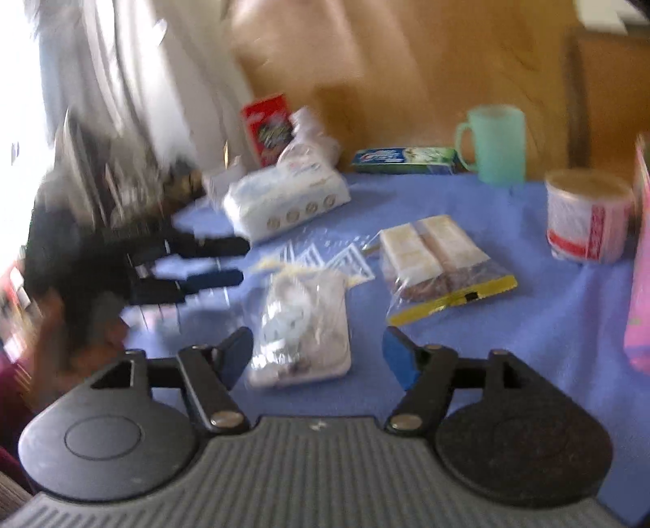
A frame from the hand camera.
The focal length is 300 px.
What distance separates the red box @ (x=267, y=126) from the camera?
[1] 21.7in [2] 13.5in [3] 8.4in
1
Out of the blue tablecloth @ (x=487, y=332) and the teal mug @ (x=495, y=142), which is closer in?
[1] the teal mug [2] the blue tablecloth
2
Say whether the toothpaste box @ (x=406, y=161) sits closer to the lens than the white tissue pack @ (x=284, y=199) does.
[1] Yes [2] No
2
Camera distance of point (x=391, y=40)?
[1] 2.5in [2] 8.8in [3] 16.5in [4] 4.7in
3
